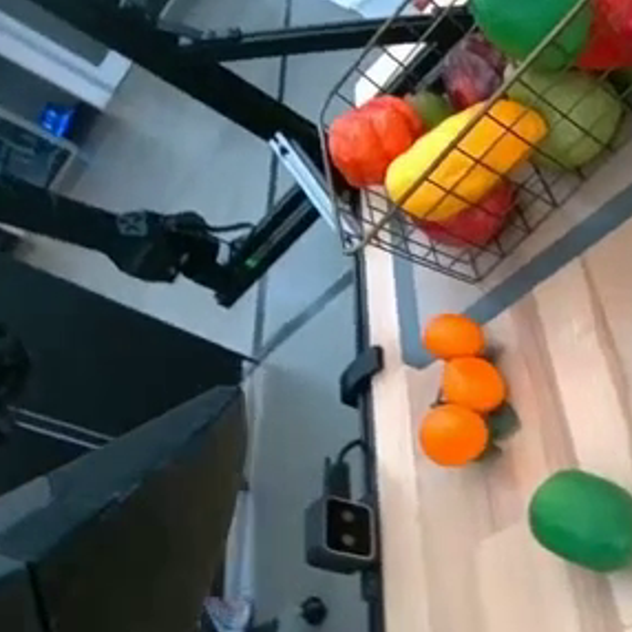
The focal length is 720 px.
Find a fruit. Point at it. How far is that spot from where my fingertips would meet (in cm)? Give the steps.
Where the fingertips would meet: at (485, 413), depth ≈ 10.9 cm
Fruit: at (586, 520), depth ≈ 35.9 cm
Ahead = object depth - fingertip depth = 35.9 - 10.9 = 25.0 cm
Right of the fingertips ≈ 7.5 cm
Down from the fingertips ≈ 9.6 cm
Total distance = √(ahead² + right² + down²) = √(25.0² + 7.5² + 9.6²) = 27.8 cm
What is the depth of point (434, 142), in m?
0.475
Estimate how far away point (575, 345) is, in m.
0.467
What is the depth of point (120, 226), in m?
0.833
